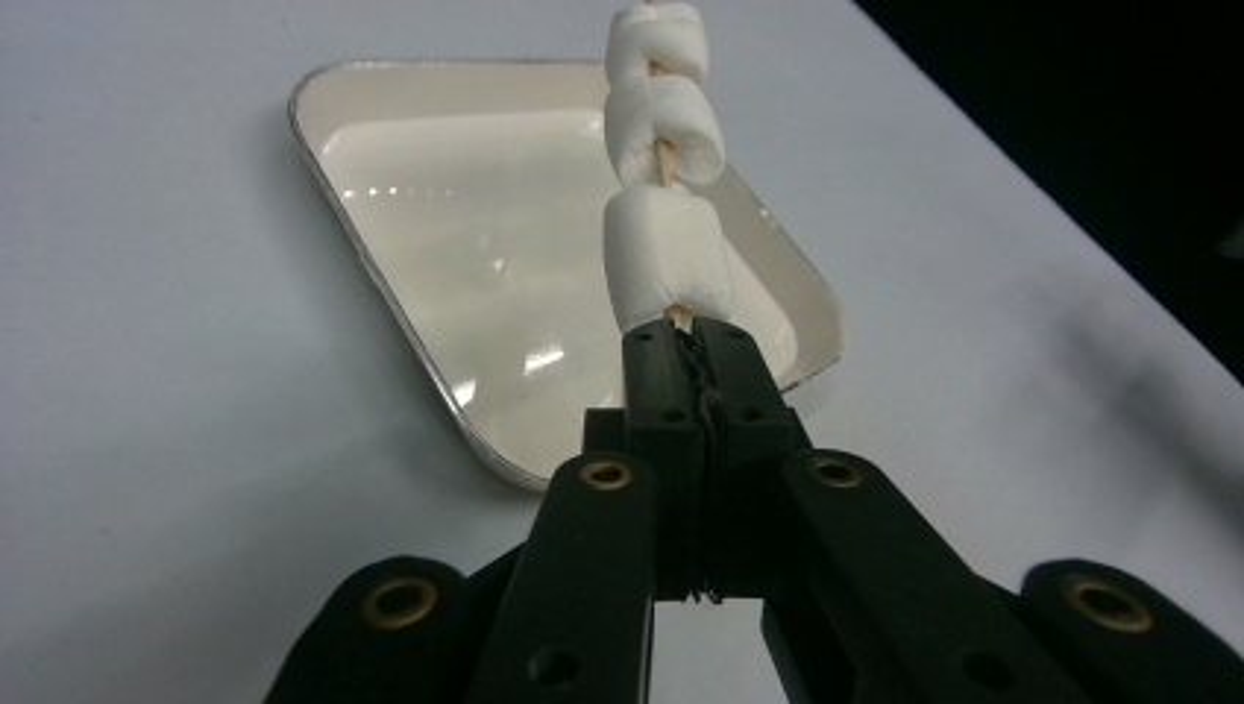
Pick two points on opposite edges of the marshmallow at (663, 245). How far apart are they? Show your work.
Physical span ≈ 2.5 cm
Edges: (657, 189), (671, 303)
Apparent span = √((671 − 657)² + (303 − 189)²) = 115 px
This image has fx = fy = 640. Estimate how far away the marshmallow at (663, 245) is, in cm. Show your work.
Distance from the camera = focal length × physical span / apparent span = 640 × 2.5 / 115 = 13.9 cm
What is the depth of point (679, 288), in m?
0.128
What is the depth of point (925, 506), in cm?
22.1
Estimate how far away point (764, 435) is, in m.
0.079
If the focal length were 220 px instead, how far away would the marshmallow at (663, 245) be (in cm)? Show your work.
Distance from the camera = focal length × physical span / apparent span = 220 × 2.5 / 115 = 4.8 cm
